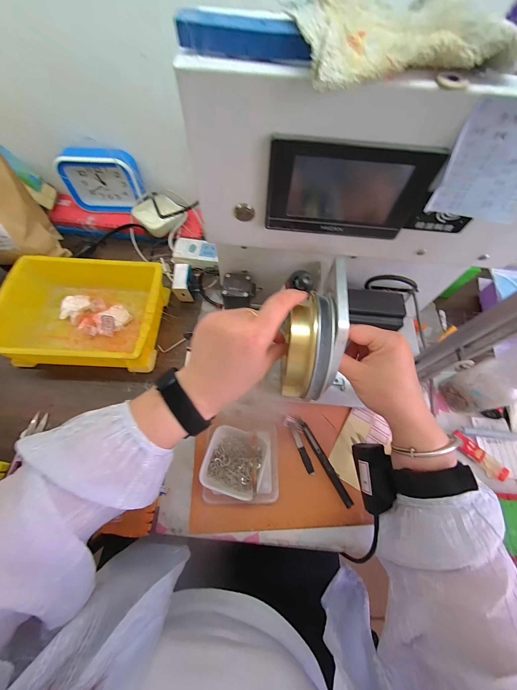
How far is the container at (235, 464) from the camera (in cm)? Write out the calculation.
Opposite edges: (243, 430), (224, 496)
Real size across the line of sight ~ 9.6 cm
Size in pixels = sqrt((243 - 224)**2 + (496 - 430)**2) = 69 px
Focal length ~ 260 px
Depth = focal length * real size / size in pixels = 260 * 9.6 / 69 = 36.2 cm
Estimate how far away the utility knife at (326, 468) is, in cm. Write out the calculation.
Opposite edges: (299, 418), (351, 507)
Real size across the line of sight ~ 15.4 cm
Size in pixels = sqrt((351 - 299)**2 + (507 - 418)**2) = 103 px
Depth = focal length * real size / size in pixels = 260 * 15.4 / 103 = 38.9 cm
